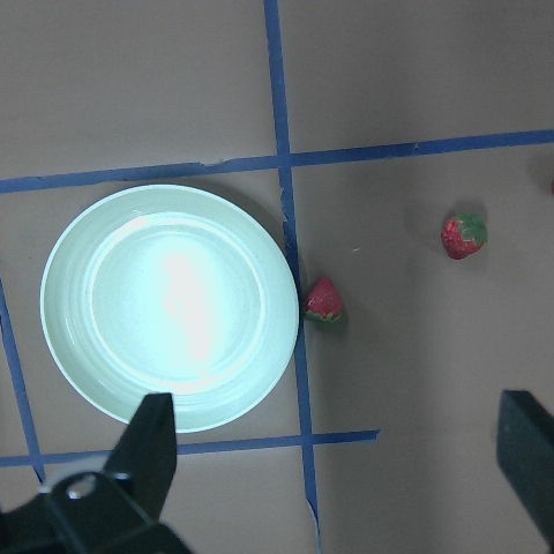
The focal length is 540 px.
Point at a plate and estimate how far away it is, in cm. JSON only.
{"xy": [167, 289], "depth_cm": 42.7}
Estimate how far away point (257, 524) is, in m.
0.488
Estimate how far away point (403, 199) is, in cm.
41.5
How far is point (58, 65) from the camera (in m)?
0.391
